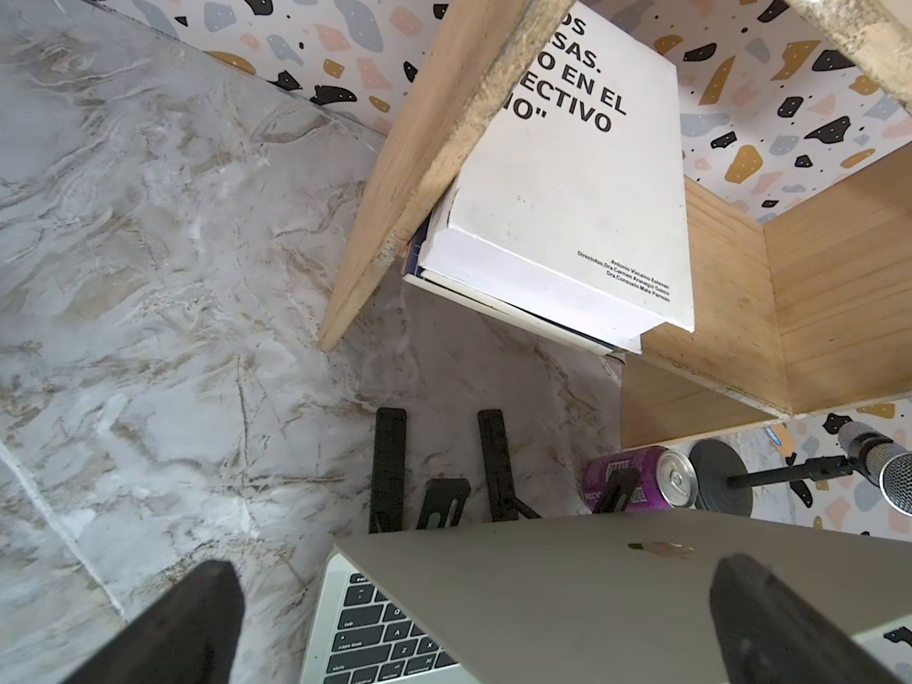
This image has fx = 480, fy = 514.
How far is the purple can from me, looking through this camera?
A: 10.2 inches
B: 17.9 inches
B: 17.9 inches

Must the jaws be moved left so they line up with the purple can?
A: No
B: Yes
A: No

